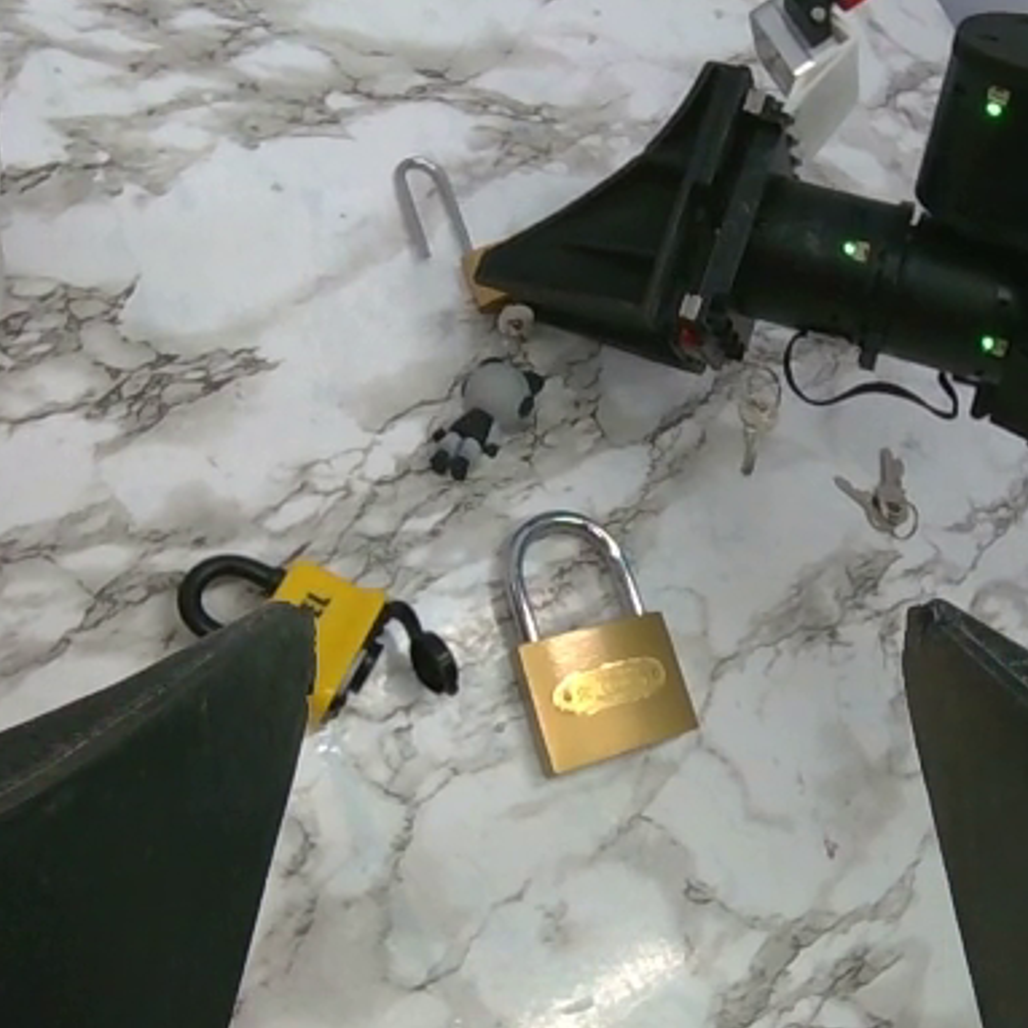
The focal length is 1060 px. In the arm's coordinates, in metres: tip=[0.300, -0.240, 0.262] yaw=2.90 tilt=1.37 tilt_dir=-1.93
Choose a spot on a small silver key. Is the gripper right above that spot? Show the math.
Small silver key: at (758, 393)
Spot straight below the gripper: (271, 846)
Error right in the picture: about 0.198 m
Error up in the picture: about 0.226 m
Picture right, in the arm's axes = (cos(yaw), sin(yaw)) = (cos(2.90), sin(2.90)) = (-0.971, 0.239)
Picture up, in the arm's axes = (-sin(yaw), cos(yaw)) = (-0.239, -0.971)
Move = error right * picture right + error up * picture up = 0.198 * (-0.971, 0.239) + 0.226 * (-0.239, -0.971) = (-0.246, -0.172) m
Goal = tip + move = (0.300, -0.240) + (-0.246, -0.172) = (0.054, -0.412) m
Distance to move = sqrt((-0.246)^2 + (-0.172)^2) = 0.300 m
Lined up (within 0.02 m)? 0.300 >= 0.02, so no
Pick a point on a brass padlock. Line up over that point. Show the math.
Brass padlock: at (602, 683)
Spot straight below the gripper: (271, 846)
Error right in the picture: about 0.111 m
Error up in the picture: about 0.065 m
Picture right, in the arm's axes = (cos(yaw), sin(yaw)) = (cos(2.90), sin(2.90)) = (-0.971, 0.239)
Picture up, in the arm's axes = (-sin(yaw), cos(yaw)) = (-0.239, -0.971)
Move = error right * picture right + error up * picture up = 0.111 * (-0.971, 0.239) + 0.065 * (-0.239, -0.971) = (-0.123, -0.037) m
Goal = tip + move = (0.300, -0.240) + (-0.123, -0.037) = (0.177, -0.277) m
Distance to move = sqrt((-0.123)^2 + (-0.037)^2) = 0.128 m
Already lined up (within 0.02 m)? 0.128 >= 0.02, so no
